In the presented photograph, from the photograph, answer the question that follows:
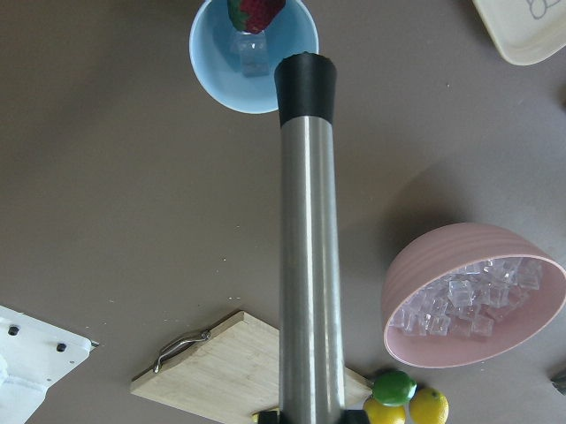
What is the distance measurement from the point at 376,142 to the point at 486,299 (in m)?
0.230

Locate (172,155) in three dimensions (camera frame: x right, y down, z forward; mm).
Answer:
(-102, -54, 376)

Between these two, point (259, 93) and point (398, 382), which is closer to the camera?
point (259, 93)

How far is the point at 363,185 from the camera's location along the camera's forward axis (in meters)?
0.426

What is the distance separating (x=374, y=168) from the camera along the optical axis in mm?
413

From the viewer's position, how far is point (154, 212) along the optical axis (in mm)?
418

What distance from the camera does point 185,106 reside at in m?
0.347

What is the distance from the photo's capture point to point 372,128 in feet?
1.254

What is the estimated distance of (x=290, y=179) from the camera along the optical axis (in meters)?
0.153

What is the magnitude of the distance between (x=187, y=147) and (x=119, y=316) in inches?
10.63

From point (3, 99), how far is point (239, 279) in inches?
11.68

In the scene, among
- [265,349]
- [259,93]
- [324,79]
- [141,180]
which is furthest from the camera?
[265,349]

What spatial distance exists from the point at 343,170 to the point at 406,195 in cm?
8.2

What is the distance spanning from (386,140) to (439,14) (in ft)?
0.373

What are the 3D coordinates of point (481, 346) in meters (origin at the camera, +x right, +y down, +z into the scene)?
(0.245, 0.164, 0.507)

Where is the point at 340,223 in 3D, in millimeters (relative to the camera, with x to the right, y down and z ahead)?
(63, 10, 457)

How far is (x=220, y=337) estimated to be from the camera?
1.799 feet

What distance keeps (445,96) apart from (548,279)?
236 millimetres

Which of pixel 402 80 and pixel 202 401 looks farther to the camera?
pixel 202 401

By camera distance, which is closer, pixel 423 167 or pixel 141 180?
pixel 141 180

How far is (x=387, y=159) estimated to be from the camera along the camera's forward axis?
407 millimetres

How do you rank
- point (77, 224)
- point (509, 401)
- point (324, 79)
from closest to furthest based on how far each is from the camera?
point (324, 79)
point (77, 224)
point (509, 401)

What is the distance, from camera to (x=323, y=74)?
16.5 cm
